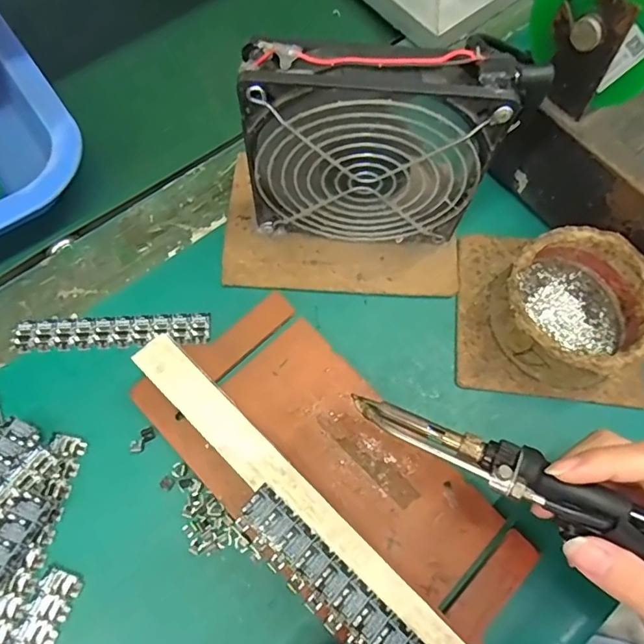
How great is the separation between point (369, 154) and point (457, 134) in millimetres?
42

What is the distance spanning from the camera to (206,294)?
0.307 metres

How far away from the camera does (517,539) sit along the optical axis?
260 mm

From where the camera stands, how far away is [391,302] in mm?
310

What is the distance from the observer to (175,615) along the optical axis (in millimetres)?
248

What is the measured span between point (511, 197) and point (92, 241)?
27.4 centimetres

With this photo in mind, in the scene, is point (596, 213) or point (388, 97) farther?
point (596, 213)

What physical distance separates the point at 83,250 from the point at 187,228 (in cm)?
6.5

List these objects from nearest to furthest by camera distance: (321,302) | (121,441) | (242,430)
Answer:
(242,430) < (121,441) < (321,302)

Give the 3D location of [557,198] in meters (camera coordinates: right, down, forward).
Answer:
(0.144, -0.075, 0.313)

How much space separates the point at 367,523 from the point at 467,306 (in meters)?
0.138

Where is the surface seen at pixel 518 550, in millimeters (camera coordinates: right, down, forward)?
(99, 115, 259)

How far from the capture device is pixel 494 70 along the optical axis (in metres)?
0.212

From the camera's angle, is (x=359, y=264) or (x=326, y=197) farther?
(x=359, y=264)

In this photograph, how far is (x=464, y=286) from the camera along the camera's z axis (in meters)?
0.315

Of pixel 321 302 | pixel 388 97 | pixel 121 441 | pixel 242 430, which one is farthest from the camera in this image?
pixel 321 302

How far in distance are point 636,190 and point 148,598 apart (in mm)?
323

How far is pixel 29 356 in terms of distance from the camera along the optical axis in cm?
29.0

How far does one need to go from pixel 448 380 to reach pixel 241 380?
0.118 meters

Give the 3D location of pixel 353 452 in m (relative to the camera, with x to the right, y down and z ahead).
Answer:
(0.017, 0.069, 0.273)

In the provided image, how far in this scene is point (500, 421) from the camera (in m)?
0.291

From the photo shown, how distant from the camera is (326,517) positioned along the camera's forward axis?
0.231 m

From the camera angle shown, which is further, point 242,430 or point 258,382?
point 258,382
